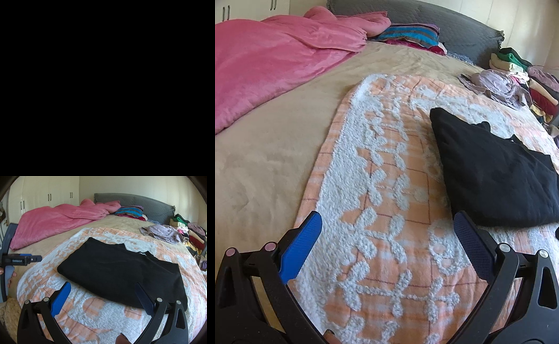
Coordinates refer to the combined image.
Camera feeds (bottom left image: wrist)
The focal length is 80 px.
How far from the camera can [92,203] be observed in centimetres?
121.7

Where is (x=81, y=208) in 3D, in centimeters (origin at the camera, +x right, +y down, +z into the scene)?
(-25.1, -60.8, 76.3)

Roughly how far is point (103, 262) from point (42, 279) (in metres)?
0.215

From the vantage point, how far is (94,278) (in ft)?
0.639

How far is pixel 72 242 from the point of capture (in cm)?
40.4

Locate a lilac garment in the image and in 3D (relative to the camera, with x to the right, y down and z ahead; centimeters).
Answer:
[161,232], at (55.5, -26.0, 56.0)

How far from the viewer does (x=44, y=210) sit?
0.432m

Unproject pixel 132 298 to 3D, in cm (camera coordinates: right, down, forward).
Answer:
(6.9, 8.8, 16.0)

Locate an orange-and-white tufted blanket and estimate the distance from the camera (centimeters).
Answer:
(90, 315), 14.0 centimeters

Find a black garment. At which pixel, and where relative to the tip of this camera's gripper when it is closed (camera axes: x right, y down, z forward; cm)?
(120,271), offset (4.9, -0.5, 9.2)

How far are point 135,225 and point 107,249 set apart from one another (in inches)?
30.08

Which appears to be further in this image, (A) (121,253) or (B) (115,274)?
(A) (121,253)

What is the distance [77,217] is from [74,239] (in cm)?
39.0

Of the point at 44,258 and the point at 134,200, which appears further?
the point at 134,200

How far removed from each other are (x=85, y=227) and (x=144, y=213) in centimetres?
155.5

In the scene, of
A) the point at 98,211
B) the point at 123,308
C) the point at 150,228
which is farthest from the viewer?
the point at 98,211

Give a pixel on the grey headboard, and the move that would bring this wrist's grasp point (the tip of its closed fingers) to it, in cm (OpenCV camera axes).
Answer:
(148, 204), offset (108.0, -135.4, 114.4)

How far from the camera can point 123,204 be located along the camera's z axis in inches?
61.01

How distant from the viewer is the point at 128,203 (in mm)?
1488

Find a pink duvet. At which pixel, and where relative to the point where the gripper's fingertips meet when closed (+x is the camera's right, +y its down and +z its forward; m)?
[58,219], offset (-0.377, -0.379, 0.400)

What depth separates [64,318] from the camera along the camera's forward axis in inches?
4.97

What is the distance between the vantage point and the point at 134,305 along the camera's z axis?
0.491 feet
